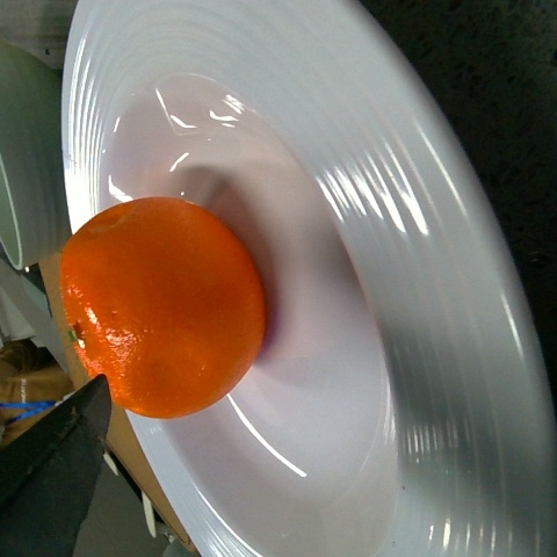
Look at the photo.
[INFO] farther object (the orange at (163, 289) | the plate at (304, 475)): plate
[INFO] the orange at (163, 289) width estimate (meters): 0.060
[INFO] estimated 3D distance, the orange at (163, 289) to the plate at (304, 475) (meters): 0.081
